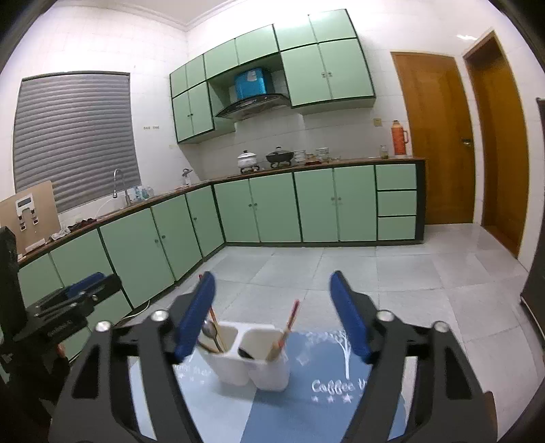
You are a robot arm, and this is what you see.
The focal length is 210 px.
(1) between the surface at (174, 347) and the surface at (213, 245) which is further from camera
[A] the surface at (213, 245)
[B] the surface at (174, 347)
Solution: [A]
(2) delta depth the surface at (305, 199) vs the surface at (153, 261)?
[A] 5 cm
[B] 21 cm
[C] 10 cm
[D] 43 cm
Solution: [D]
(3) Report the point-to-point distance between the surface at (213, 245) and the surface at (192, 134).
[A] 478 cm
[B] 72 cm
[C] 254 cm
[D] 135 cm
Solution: [D]
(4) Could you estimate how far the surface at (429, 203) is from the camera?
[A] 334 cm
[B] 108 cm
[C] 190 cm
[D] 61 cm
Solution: [C]
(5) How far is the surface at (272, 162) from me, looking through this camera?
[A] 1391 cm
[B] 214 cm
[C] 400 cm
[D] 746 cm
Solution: [B]
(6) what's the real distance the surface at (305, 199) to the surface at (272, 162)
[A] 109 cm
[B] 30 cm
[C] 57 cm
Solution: [C]
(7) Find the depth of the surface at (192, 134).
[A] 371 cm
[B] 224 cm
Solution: [B]
